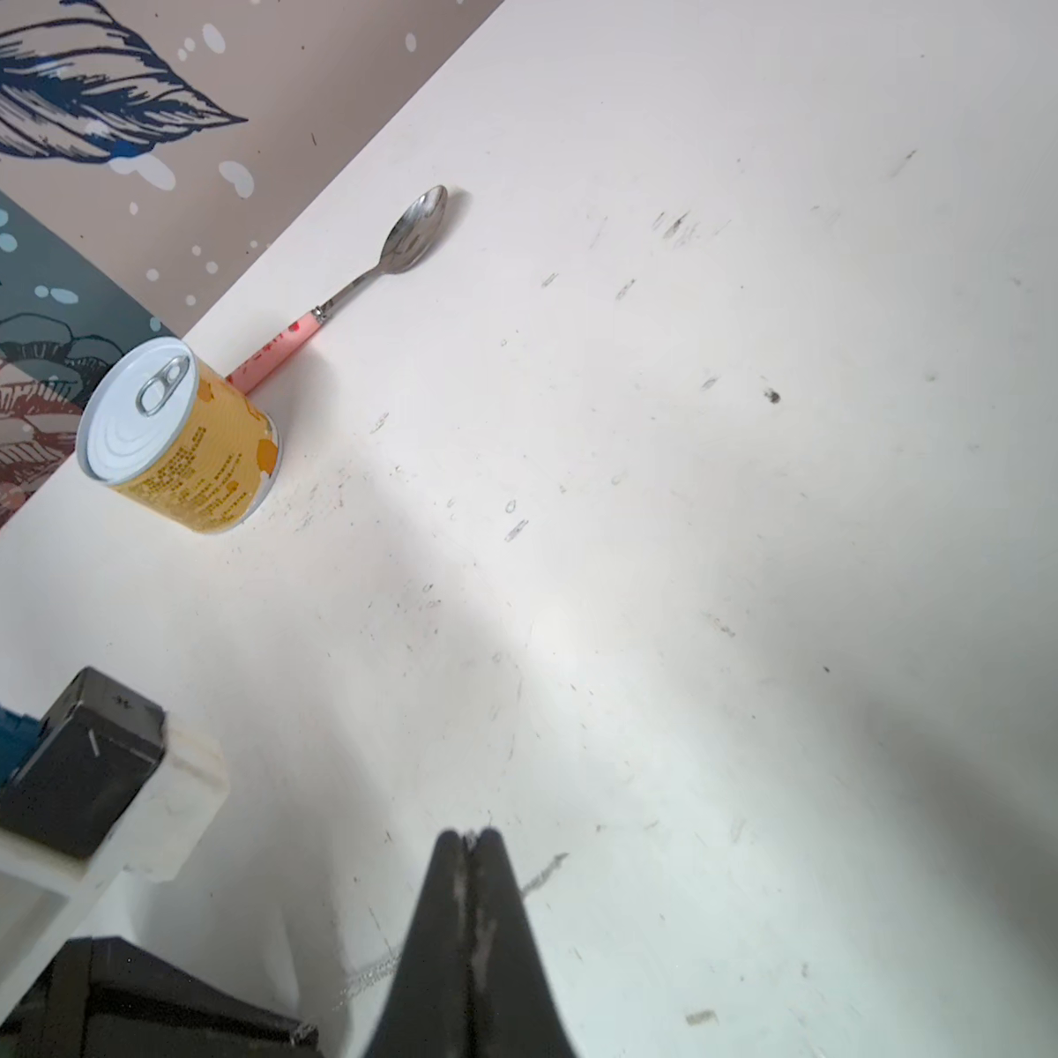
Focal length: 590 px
More than 3 cm wide: is that true of the can? Answer in JSON. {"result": true}
Estimate depth: the can. Measure in centimeters. Answer in JSON. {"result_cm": 26.9}
Along whichever side is longest, how long is the can in centimeters? Answer in JSON. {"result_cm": 9.6}
depth from camera for the spoon
Measure in centimeters. Answer in JSON. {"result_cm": 33.5}
